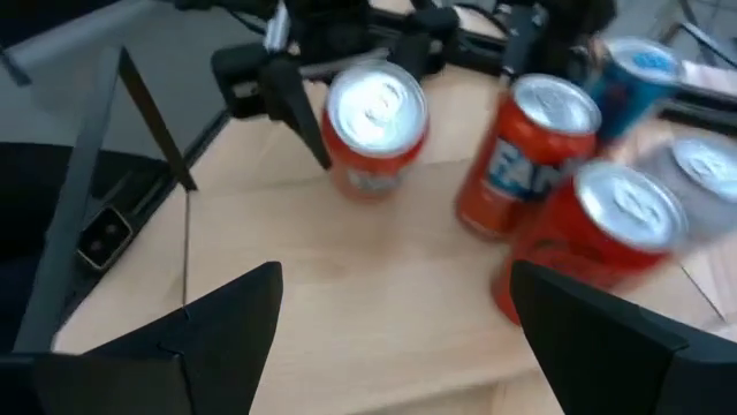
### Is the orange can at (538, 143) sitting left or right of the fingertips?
It's right for the orange can at (538, 143).

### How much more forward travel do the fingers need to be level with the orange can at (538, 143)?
It's 136 mm.

